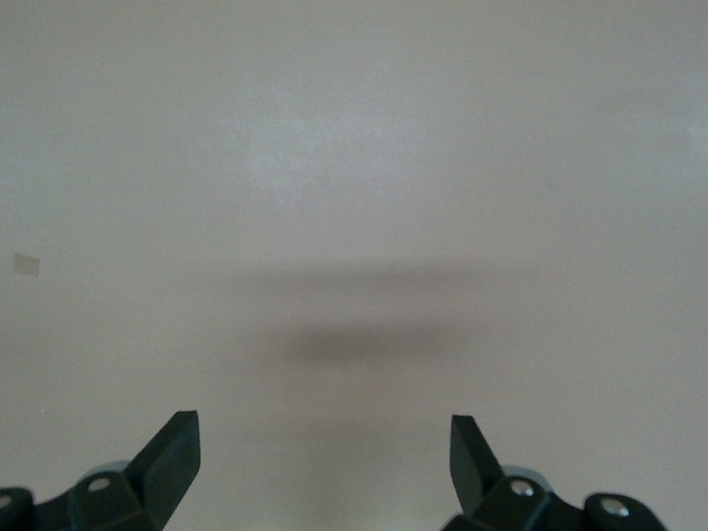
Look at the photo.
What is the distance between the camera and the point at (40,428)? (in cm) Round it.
56

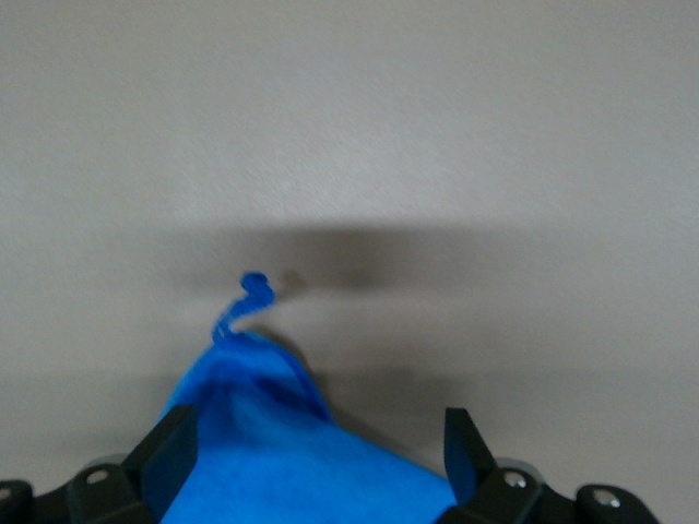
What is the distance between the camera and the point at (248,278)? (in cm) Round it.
19

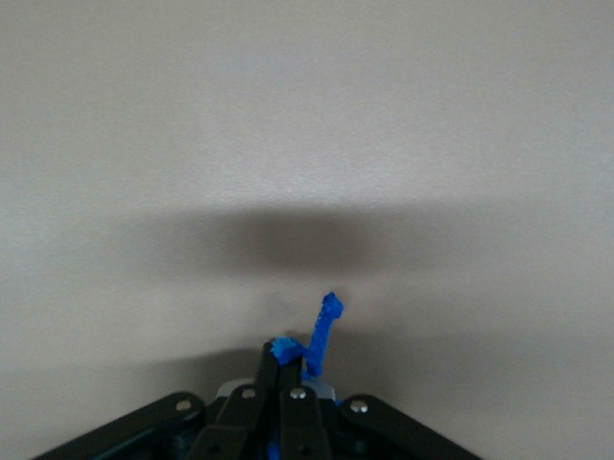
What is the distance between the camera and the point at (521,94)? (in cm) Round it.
15

